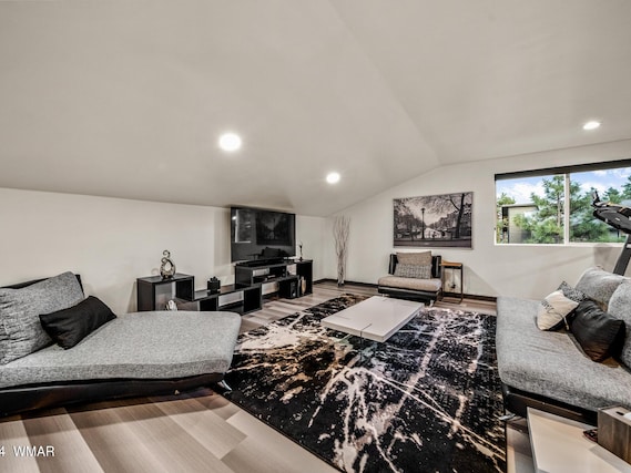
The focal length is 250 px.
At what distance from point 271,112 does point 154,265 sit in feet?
7.97

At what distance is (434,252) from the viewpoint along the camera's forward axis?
4.76 metres

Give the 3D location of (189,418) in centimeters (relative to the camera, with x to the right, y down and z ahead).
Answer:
(-82, 118, 161)

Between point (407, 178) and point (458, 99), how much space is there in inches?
98.0

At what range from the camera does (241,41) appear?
168cm

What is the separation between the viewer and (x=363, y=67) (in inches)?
84.3

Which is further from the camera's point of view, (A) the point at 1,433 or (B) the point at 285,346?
(B) the point at 285,346

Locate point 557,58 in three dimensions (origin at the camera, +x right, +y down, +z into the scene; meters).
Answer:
(1.90, -1.40, 1.90)

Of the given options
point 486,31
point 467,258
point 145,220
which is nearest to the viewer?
point 486,31

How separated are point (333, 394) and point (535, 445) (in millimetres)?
1138

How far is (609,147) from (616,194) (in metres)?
0.69

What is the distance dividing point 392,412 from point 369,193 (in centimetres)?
423

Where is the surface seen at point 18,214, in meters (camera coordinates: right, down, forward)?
(-2.71, -0.20, 2.30)

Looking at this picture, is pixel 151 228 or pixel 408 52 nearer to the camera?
pixel 408 52

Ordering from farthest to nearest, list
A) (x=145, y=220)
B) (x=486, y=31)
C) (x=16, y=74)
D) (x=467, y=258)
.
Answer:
1. (x=467, y=258)
2. (x=145, y=220)
3. (x=486, y=31)
4. (x=16, y=74)

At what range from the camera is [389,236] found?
206 inches

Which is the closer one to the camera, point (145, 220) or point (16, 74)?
point (16, 74)

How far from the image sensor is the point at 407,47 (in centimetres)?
192

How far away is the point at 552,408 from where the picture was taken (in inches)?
52.7

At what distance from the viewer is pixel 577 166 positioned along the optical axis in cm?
360

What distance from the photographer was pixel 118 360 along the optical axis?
1.69 metres

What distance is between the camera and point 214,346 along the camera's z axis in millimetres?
1872

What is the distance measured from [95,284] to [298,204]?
305 centimetres
